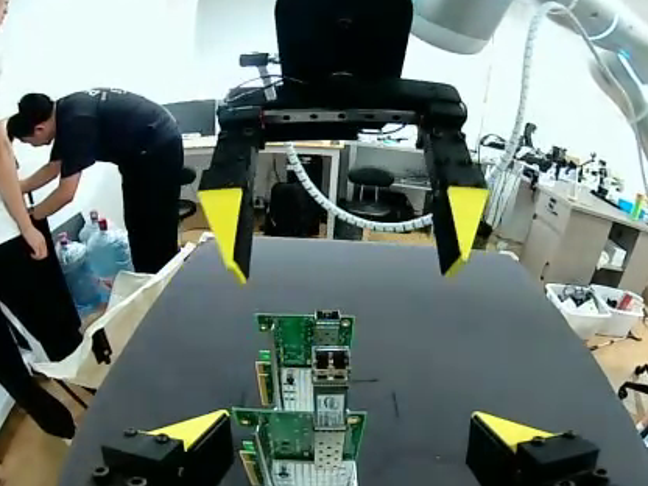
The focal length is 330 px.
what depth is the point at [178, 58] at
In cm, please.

The camera is 259.2 centimetres from the point at [178, 58].

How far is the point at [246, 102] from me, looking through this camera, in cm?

I'd estimate 16.8 centimetres.

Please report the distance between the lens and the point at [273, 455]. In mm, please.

Close to 155 millimetres.

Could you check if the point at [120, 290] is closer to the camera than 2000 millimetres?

Yep.

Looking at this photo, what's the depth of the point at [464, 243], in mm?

Somewhere near 127 millimetres.

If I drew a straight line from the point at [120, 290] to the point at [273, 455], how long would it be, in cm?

About 119.4 centimetres.

